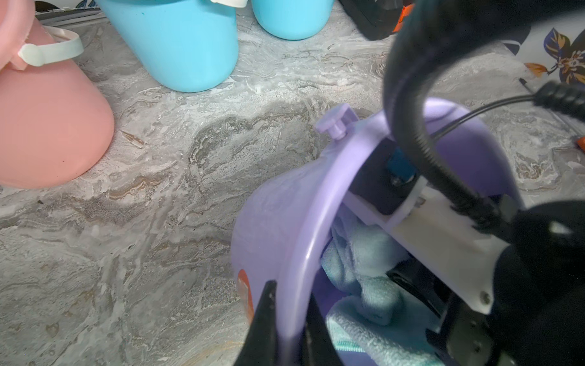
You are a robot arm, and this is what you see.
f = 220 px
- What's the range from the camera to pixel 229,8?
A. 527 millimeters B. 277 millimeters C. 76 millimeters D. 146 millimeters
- B
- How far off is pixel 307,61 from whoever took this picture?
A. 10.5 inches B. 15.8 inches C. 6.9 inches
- B
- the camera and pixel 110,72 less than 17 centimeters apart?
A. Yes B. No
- B
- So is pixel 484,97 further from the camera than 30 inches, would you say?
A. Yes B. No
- B
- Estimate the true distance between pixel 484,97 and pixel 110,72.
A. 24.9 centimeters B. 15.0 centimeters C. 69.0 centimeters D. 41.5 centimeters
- C
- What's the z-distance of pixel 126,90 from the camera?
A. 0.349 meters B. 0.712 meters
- A
